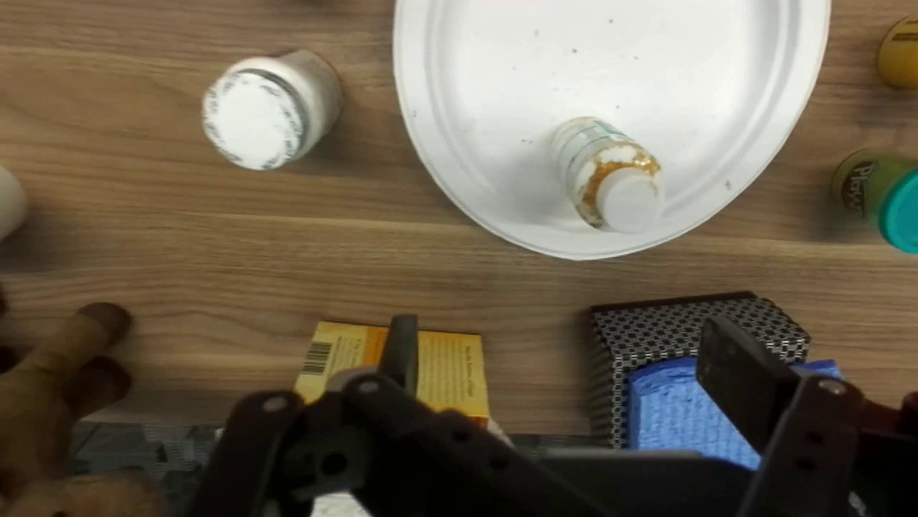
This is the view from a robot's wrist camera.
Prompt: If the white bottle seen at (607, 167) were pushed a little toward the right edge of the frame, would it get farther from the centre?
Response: yes

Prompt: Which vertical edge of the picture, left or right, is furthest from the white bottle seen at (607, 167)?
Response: left

